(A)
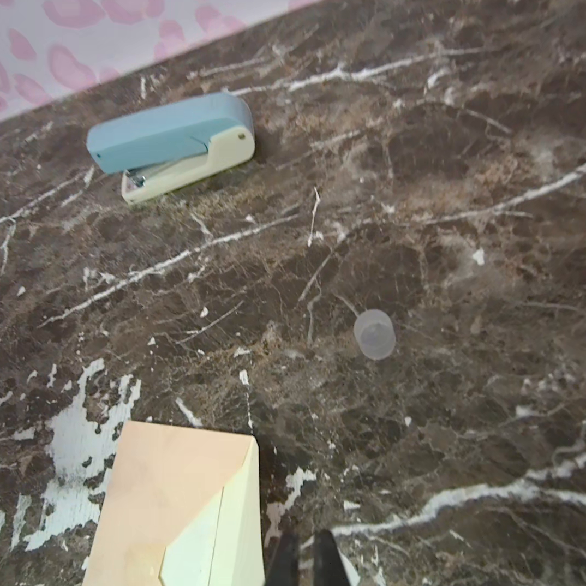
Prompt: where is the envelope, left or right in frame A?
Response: Left

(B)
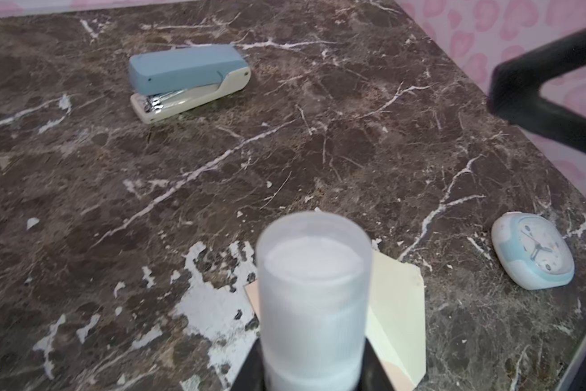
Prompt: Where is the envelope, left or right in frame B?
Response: Right

